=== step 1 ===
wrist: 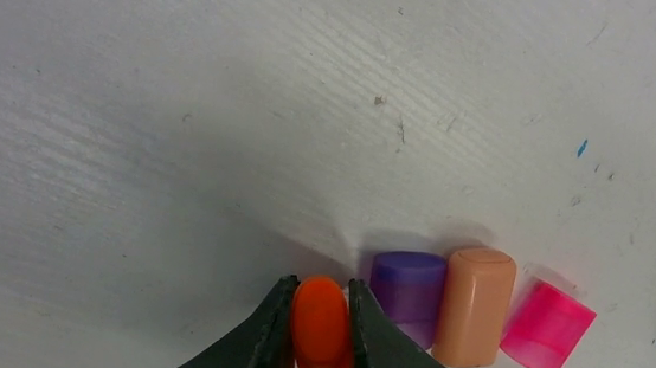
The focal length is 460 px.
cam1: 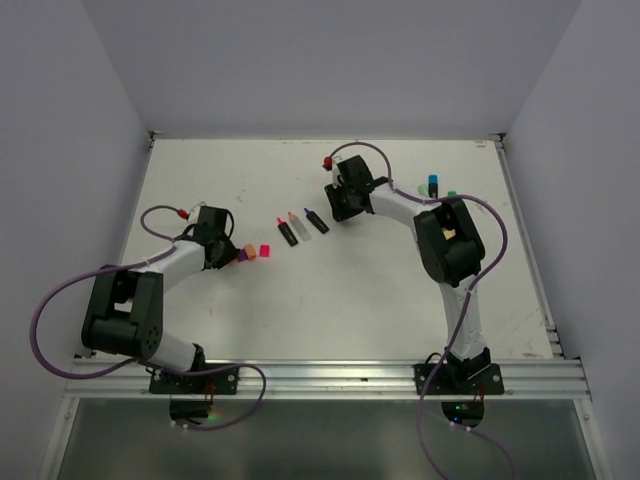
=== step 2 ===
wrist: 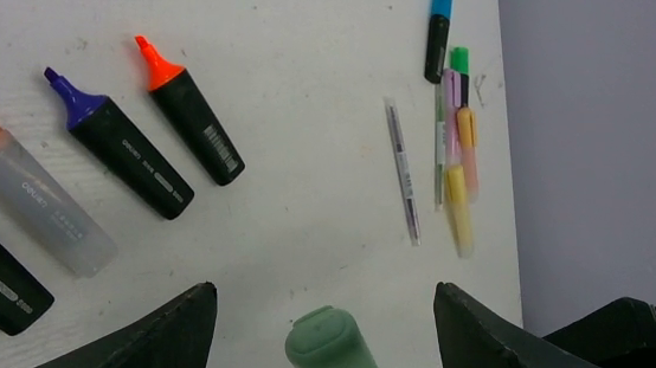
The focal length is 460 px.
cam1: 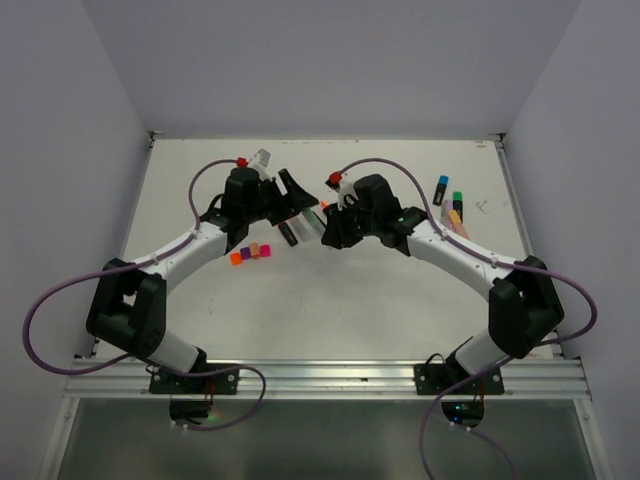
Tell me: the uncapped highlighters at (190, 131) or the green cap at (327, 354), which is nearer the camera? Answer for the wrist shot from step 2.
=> It's the green cap.
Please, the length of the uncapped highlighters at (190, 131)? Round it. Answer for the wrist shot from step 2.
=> About 10 centimeters.
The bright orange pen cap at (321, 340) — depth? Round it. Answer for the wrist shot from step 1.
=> The bright orange pen cap at (321, 340) sits about 12 centimeters away.
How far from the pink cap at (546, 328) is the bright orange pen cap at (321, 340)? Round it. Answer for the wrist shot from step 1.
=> The distance is about 9 centimeters.
